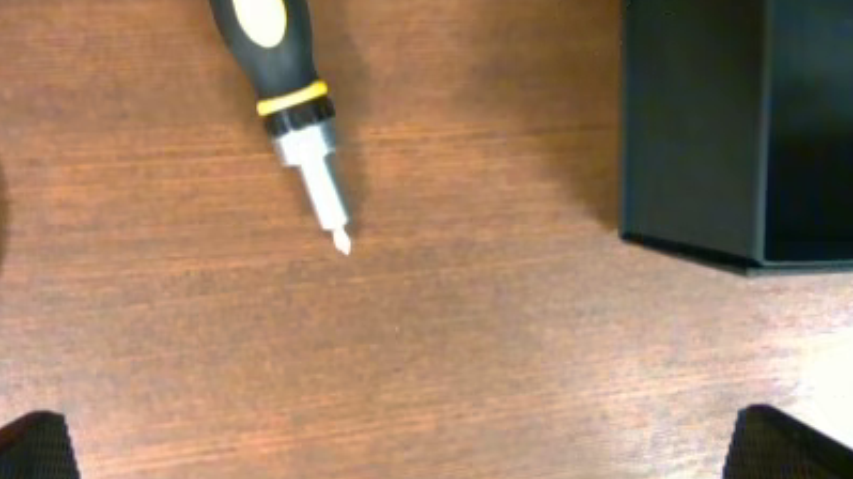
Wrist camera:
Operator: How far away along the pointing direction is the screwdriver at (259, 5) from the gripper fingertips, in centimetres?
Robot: 15.0
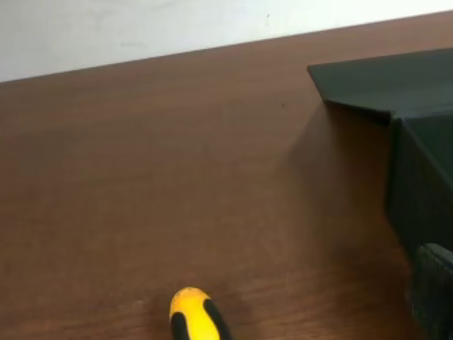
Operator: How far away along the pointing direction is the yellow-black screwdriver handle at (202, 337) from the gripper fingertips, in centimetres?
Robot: 8.7
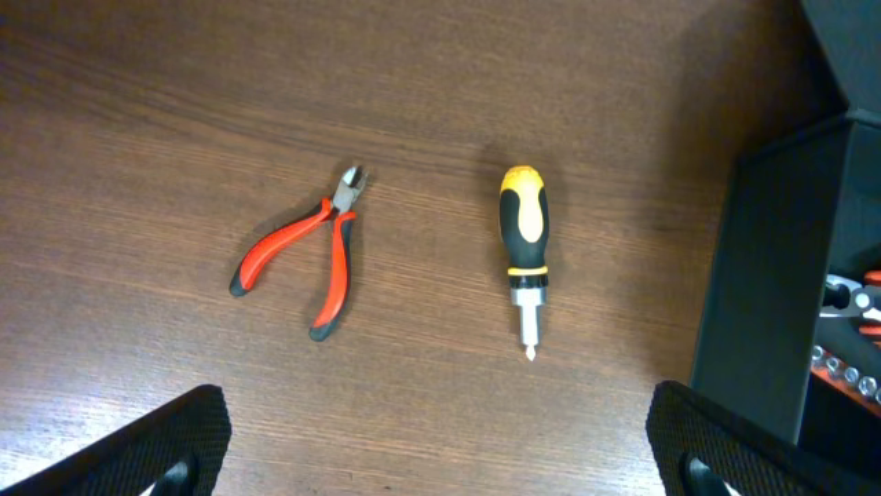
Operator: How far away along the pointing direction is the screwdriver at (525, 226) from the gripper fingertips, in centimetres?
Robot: 17.4
